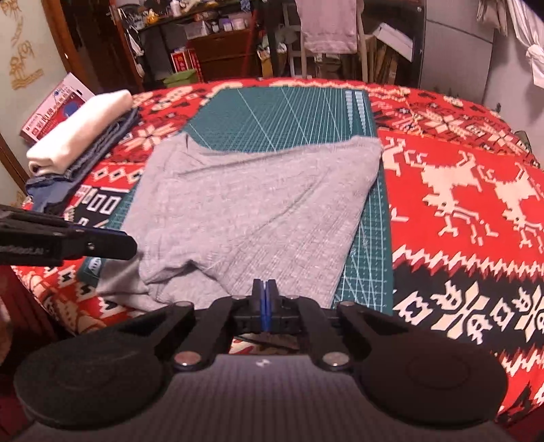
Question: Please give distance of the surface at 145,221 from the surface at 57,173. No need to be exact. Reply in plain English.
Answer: Straight-line distance, the surface at 145,221 to the surface at 57,173: 243 millimeters.

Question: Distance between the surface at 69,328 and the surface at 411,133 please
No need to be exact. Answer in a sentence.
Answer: Taking depth into account, the surface at 69,328 and the surface at 411,133 are 470 millimeters apart.

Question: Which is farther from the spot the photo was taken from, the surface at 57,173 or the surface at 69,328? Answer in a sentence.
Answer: In this photo, of the surface at 57,173 and the surface at 69,328, the more distant one is the surface at 57,173.

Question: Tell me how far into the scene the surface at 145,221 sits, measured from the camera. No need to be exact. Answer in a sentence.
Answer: From where the picture was taken, the surface at 145,221 is about 222 millimeters away.

